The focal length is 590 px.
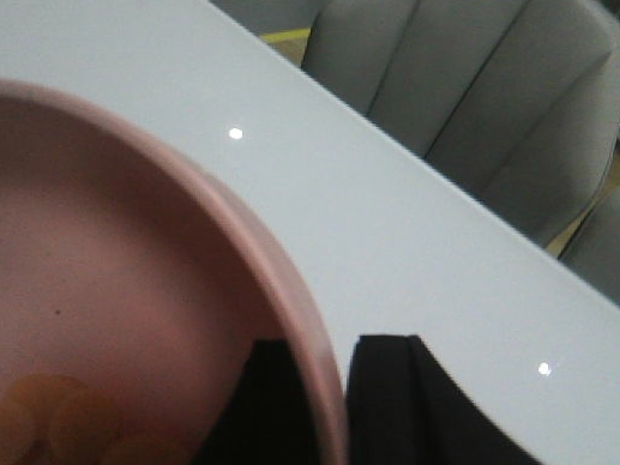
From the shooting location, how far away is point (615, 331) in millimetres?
563

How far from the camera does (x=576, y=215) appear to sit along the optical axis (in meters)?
0.761

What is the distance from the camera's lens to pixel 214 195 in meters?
0.104

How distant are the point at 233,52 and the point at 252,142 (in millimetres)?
179

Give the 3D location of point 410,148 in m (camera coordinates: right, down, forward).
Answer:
(0.167, -0.140, 0.974)

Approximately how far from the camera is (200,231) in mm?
129

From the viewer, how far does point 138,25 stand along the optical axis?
693mm

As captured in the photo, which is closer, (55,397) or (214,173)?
(55,397)

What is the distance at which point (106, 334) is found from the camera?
0.487 feet

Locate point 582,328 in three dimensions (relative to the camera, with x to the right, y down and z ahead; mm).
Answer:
(254, 90, 550)

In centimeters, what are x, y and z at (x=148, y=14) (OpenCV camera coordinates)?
(-19.5, -26.3, 71.9)

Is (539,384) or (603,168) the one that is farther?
(603,168)

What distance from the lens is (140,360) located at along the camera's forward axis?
148 millimetres

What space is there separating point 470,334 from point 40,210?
41.8 centimetres

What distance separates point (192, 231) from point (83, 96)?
1.610 feet

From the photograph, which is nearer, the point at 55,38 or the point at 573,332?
the point at 573,332

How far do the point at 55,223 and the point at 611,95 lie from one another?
0.804 m

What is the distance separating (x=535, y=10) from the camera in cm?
84.4

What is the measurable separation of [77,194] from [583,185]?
0.735 m

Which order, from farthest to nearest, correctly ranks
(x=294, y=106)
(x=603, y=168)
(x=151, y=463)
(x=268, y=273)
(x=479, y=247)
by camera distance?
(x=603, y=168) > (x=294, y=106) > (x=479, y=247) > (x=151, y=463) > (x=268, y=273)

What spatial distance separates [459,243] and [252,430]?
1.725 feet

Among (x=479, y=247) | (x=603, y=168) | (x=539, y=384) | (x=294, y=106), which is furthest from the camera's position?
(x=603, y=168)

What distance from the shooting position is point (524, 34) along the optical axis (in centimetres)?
84.9
